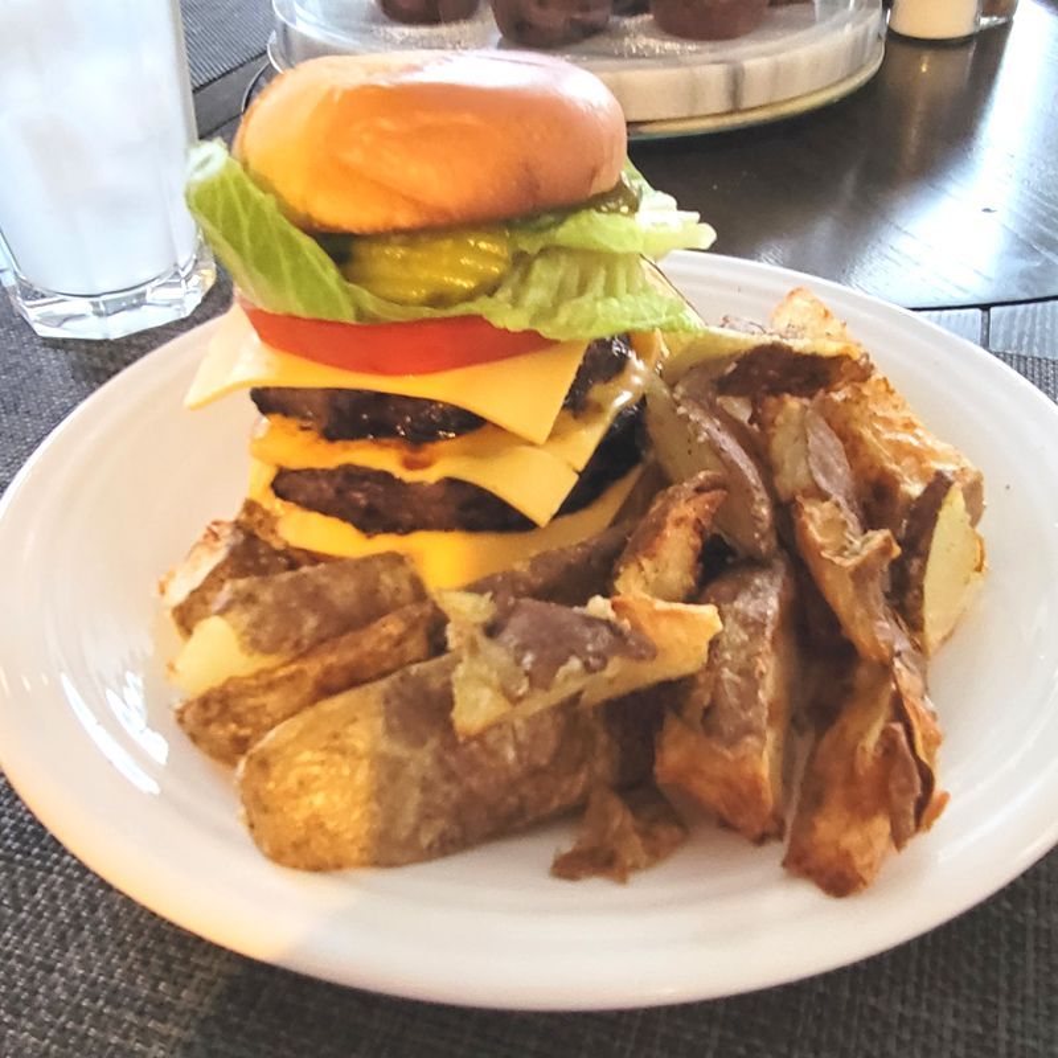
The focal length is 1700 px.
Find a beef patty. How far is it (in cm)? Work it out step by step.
Position in the image: (414, 409)
Endpoints: (263, 414), (623, 366)
Size in the image = √((623 − 263)² + (414 − 366)²) = 363 px
Actual size ≈ 9.4 cm
Depth = focal length × actual size / size in the image = 1700 × 9.4 / 363 = 44.0 cm
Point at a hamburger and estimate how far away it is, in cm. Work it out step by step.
Position in the image: (437, 306)
Endpoints: (421, 56), (456, 583)
Size in the image = √((456 − 421)² + (583 − 56)²) = 528 px
Actual size ≈ 13.2 cm
Depth = focal length × actual size / size in the image = 1700 × 13.2 / 528 = 42.5 cm
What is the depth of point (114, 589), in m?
0.444
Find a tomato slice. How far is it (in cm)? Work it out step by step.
Position in the image: (394, 341)
Endpoints: (259, 336), (553, 344)
Size in the image = √((553 − 259)² + (344 − 336)²) = 294 px
Actual size ≈ 7.3 cm
Depth = focal length × actual size / size in the image = 1700 × 7.3 / 294 = 42.2 cm
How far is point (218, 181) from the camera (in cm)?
41.2
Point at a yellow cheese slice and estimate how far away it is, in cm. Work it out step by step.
Position in the image: (480, 447)
Endpoints: (258, 459), (639, 396)
Size in the image = √((639 − 258)² + (459 − 396)²) = 386 px
Actual size ≈ 9.9 cm
Depth = focal length × actual size / size in the image = 1700 × 9.9 / 386 = 43.6 cm
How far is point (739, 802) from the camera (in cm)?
35.0
